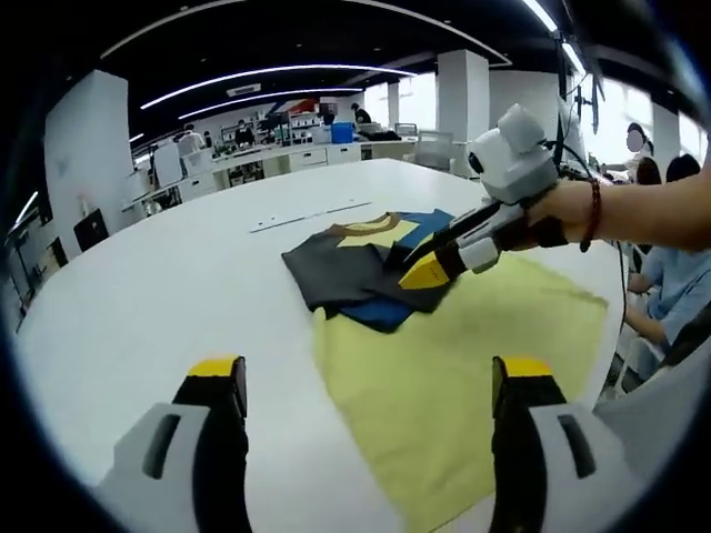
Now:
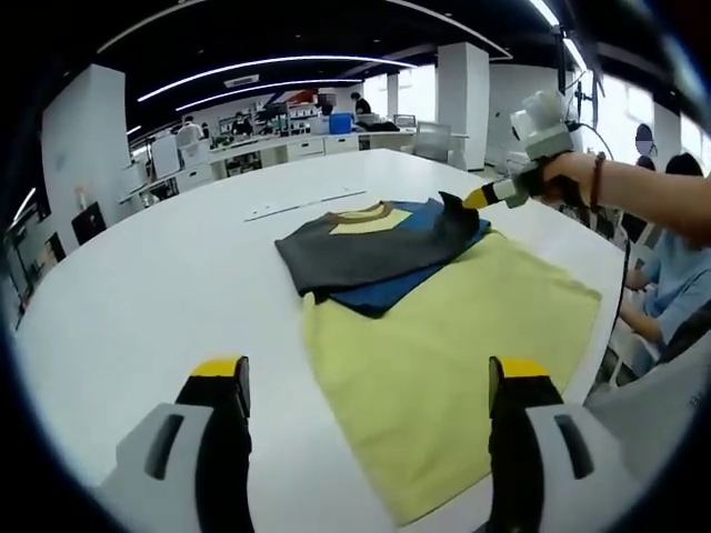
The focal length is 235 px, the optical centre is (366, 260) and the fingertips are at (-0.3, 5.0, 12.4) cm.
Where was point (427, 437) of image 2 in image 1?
[441, 451]
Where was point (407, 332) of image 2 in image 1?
[419, 347]
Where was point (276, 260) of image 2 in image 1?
[283, 273]
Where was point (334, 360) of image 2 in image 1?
[347, 376]
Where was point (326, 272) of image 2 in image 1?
[335, 286]
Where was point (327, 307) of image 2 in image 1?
[338, 322]
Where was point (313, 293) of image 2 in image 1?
[324, 308]
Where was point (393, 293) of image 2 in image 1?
[404, 308]
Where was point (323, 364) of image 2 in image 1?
[336, 380]
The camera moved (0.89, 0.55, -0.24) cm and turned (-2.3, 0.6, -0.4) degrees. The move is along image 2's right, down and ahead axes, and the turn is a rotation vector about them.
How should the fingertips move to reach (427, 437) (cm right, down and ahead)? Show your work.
Match in image 1: (441, 451)
Lens distortion: too large to triangulate
Depth by eye ≈ 13.0 cm
Right of the camera ≈ 4.4 cm
Down from the camera ≈ 12.8 cm
From the fingertips = (right, down, depth) − fingertips = (4.4, 12.8, 13.0) − (-0.3, 5.0, 12.4) = (4.7, 7.8, 0.6) cm
Would the fingertips close on that exact spot? no
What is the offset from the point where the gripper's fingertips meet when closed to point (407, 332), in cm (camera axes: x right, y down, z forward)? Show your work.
Match in image 1: (419, 347)
Lens distortion: small
Corrected for the turn = (419, 347) rotated by (2.3, -0.6, 0.4) degrees = (415, 337)
Shift in x = 415 − 407 = 8 px, too small to triangulate
Depth by eye ≈ 21.4 cm
Right of the camera ≈ 3.9 cm
Down from the camera ≈ 6.9 cm
From the fingertips = (right, down, depth) − fingertips = (3.9, 6.9, 21.4) − (-0.3, 5.0, 12.4) = (4.2, 1.9, 9.0) cm
Would the fingertips close on that exact spot? no
